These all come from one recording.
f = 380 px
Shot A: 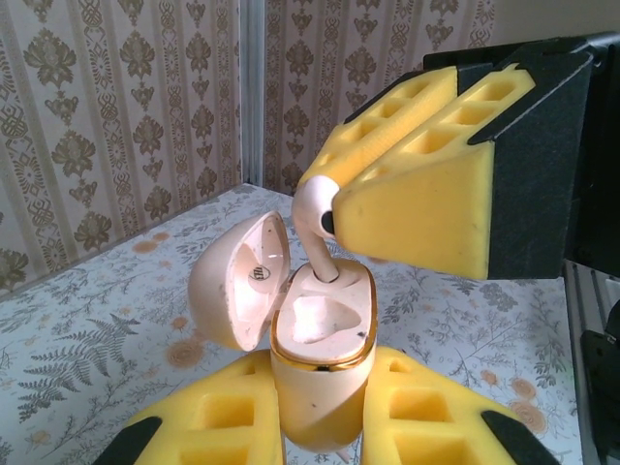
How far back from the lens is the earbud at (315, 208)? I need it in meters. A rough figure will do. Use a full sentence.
From the viewpoint of this photo, the earbud at (315, 208) is 0.09 meters away.
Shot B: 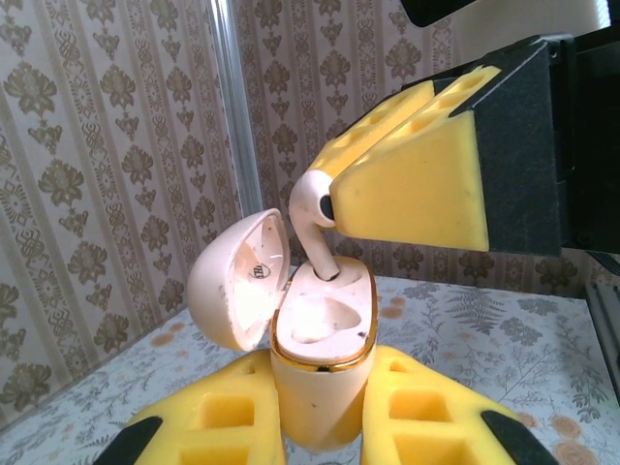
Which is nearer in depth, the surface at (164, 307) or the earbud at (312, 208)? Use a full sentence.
Out of the surface at (164, 307) and the earbud at (312, 208), closest to the camera is the earbud at (312, 208).
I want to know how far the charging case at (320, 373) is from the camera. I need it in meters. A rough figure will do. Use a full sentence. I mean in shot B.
The camera is separated from the charging case at (320, 373) by 0.07 meters.
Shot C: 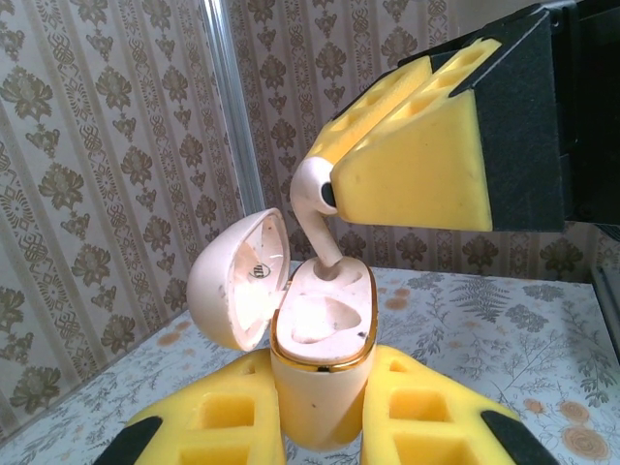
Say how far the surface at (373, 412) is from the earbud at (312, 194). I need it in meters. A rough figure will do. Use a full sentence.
The segment joining the surface at (373, 412) and the earbud at (312, 194) has a length of 0.05 meters.
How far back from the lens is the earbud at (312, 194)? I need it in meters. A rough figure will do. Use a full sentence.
The earbud at (312, 194) lies at roughly 0.10 meters from the camera.
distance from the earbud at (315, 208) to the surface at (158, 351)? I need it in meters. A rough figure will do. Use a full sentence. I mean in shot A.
The earbud at (315, 208) and the surface at (158, 351) sit about 0.44 meters from each other.
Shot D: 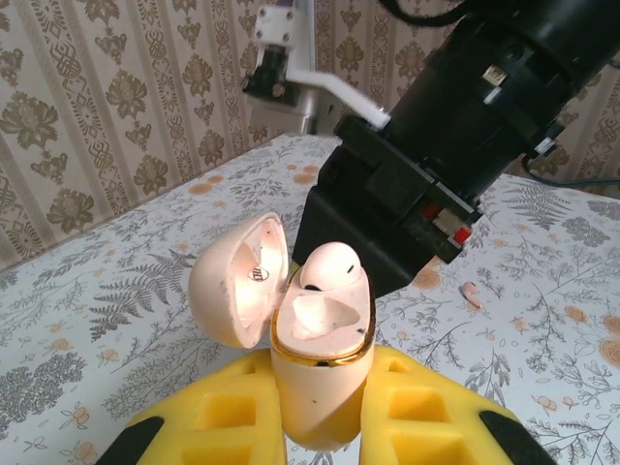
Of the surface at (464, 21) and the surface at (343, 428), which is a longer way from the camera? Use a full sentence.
When the surface at (464, 21) and the surface at (343, 428) are compared by camera distance, the farther is the surface at (464, 21).
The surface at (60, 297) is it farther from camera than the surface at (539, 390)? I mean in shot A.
Yep.
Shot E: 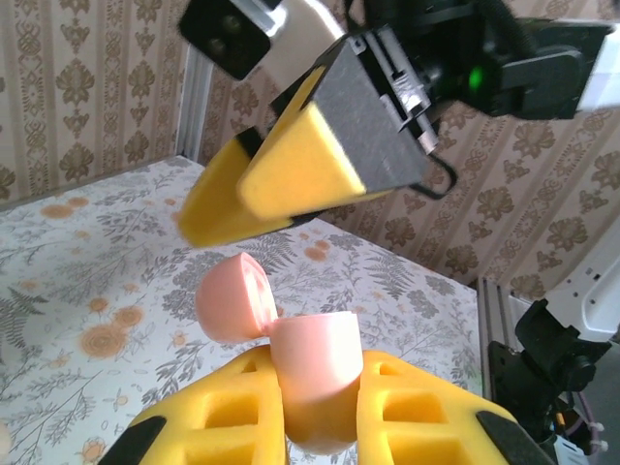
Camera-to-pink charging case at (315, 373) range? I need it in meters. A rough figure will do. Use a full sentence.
In camera coordinates, the pink charging case at (315, 373) has a depth of 0.07 meters.
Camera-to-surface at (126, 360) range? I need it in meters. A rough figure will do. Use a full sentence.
From where the picture was taken, the surface at (126, 360) is about 0.39 meters away.
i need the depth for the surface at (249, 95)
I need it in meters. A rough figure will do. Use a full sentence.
The surface at (249, 95) appears at a camera distance of 0.82 meters.
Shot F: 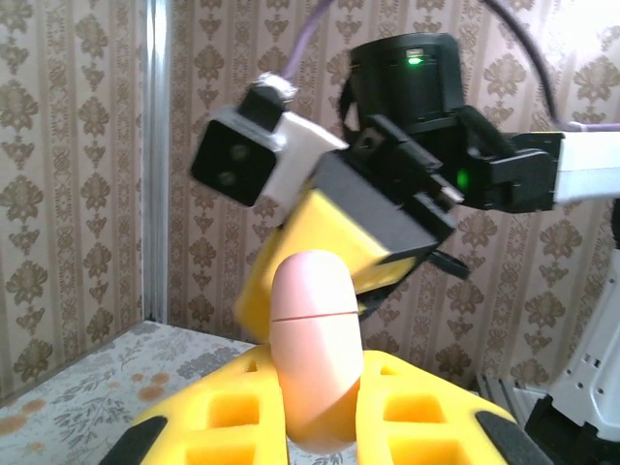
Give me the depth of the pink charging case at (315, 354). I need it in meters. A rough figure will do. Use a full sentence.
The pink charging case at (315, 354) is at a depth of 0.07 meters.
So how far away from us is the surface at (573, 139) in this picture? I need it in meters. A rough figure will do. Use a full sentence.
Measured from the camera, the surface at (573, 139) is 0.27 meters away.
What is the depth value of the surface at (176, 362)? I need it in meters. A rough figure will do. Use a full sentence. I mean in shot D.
The camera sees the surface at (176, 362) at a depth of 0.37 meters.
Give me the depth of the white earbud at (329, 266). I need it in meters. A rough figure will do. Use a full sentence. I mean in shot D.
Along the camera's viewing axis, the white earbud at (329, 266) is 0.09 meters out.
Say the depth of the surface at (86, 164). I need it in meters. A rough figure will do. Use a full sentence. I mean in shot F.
The camera sees the surface at (86, 164) at a depth of 0.67 meters.
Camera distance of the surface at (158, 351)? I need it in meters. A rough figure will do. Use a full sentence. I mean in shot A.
From the look of it, the surface at (158, 351) is 0.46 meters from the camera.
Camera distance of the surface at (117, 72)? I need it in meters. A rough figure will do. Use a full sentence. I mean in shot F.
Looking through the camera, the surface at (117, 72) is about 0.71 meters away.
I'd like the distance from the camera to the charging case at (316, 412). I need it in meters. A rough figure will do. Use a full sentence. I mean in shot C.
The charging case at (316, 412) is at a depth of 0.07 meters.
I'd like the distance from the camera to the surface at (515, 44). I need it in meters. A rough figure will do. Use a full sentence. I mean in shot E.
In camera coordinates, the surface at (515, 44) has a depth of 0.21 meters.
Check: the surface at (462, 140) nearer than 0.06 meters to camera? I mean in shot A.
Nope.
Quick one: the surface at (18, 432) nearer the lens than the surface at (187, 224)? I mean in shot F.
Yep.
